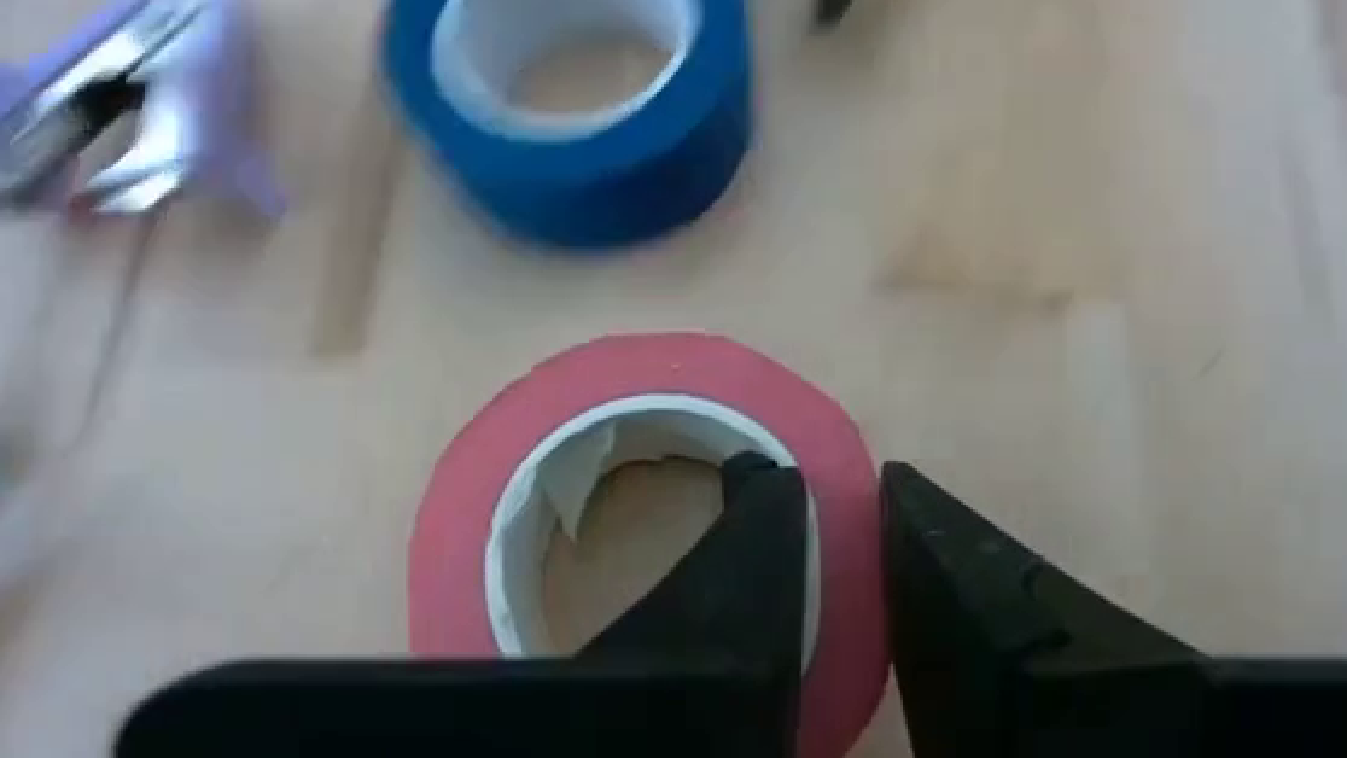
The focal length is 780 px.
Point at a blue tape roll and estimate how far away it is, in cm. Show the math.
Position in the image: (599, 187)
Opposite edges: (392, 82), (749, 82)
Size in pixels = 749 − 392 = 357 px
Actual size ≈ 6.0 cm
Distance = focal length × actual size ÷ size in pixels = 780 × 6.0 ÷ 357 = 13.1 cm
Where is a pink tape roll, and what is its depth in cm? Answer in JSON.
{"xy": [701, 365], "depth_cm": 11.4}
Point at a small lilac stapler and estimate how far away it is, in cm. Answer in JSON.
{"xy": [153, 61], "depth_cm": 14.3}
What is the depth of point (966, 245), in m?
0.15
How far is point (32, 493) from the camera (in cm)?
13.7
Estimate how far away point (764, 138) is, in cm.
15.9
